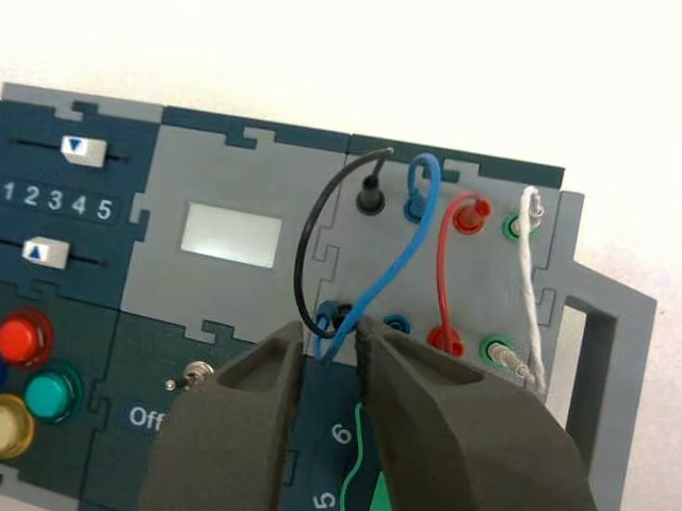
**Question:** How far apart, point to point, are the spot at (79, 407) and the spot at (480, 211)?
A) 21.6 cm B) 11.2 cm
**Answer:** A) 21.6 cm

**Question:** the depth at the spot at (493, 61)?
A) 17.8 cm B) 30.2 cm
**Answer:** B) 30.2 cm

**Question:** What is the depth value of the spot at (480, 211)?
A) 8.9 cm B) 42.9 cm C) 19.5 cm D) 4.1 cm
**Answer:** C) 19.5 cm

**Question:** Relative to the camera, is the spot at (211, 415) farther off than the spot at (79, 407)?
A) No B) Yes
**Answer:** A) No

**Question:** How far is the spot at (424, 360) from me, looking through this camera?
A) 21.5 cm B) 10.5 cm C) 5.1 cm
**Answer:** B) 10.5 cm

